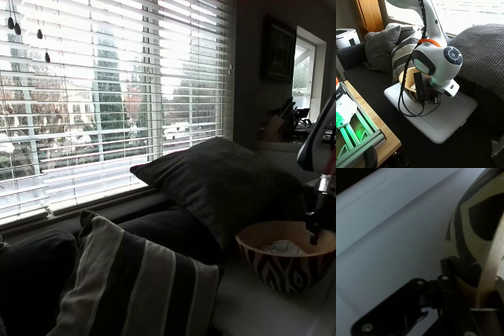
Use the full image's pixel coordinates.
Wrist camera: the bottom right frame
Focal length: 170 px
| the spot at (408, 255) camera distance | 28.5 cm |
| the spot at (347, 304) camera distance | 26.2 cm |
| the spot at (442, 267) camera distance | 15.0 cm |
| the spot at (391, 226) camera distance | 26.6 cm |
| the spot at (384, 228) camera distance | 26.3 cm |
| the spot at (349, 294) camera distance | 26.1 cm |
